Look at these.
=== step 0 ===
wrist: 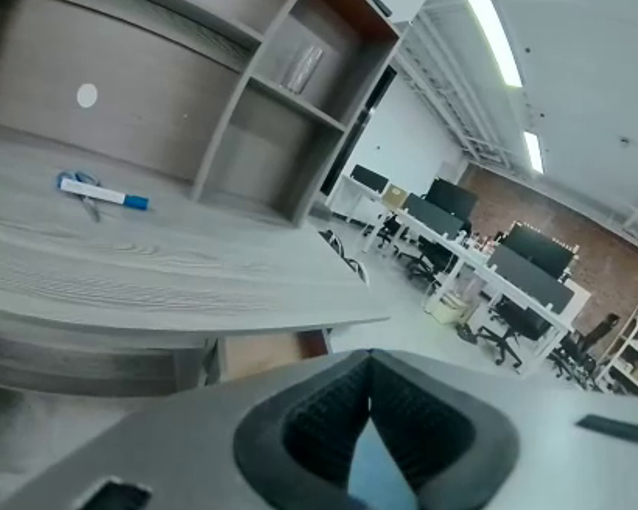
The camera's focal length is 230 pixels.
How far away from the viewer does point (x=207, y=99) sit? ~0.46 m
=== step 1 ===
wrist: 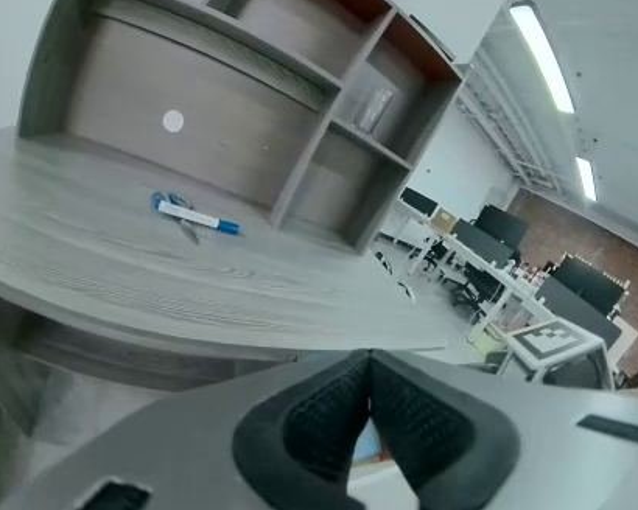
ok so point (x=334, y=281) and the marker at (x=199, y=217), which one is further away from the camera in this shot Point (x=334, y=281)
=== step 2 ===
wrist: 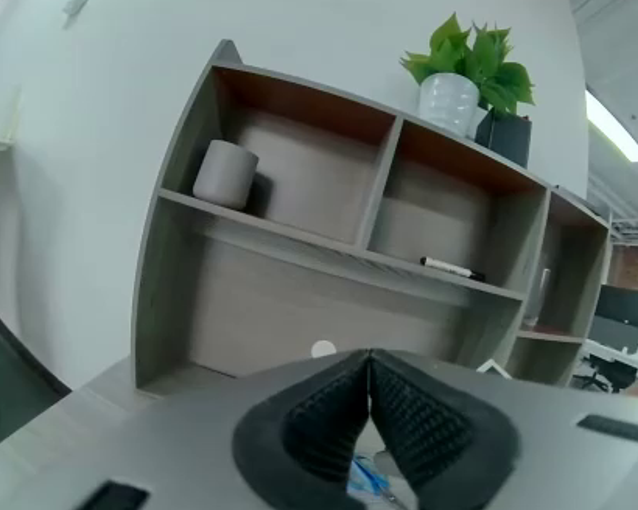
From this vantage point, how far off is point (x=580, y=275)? ~0.35 m
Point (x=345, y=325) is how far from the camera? ~0.46 m
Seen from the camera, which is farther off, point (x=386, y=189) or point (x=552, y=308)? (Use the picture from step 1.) Point (x=552, y=308)
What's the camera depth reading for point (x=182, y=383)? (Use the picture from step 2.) ~0.41 m
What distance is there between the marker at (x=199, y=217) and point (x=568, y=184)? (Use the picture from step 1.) ~5.44 m
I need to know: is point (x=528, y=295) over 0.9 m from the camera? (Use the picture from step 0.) Yes
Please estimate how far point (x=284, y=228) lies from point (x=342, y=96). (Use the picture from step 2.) ~0.20 m
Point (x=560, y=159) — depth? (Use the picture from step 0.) ~2.32 m
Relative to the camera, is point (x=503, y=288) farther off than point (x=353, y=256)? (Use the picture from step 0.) No
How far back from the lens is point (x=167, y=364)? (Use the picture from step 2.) ~0.43 m
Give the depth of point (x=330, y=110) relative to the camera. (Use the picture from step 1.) ~0.42 m
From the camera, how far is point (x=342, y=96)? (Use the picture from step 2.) ~0.29 m
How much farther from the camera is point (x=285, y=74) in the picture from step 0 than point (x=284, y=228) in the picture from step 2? 0.17 m
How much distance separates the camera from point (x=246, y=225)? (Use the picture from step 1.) ~0.48 m
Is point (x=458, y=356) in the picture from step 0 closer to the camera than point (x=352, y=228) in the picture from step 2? No
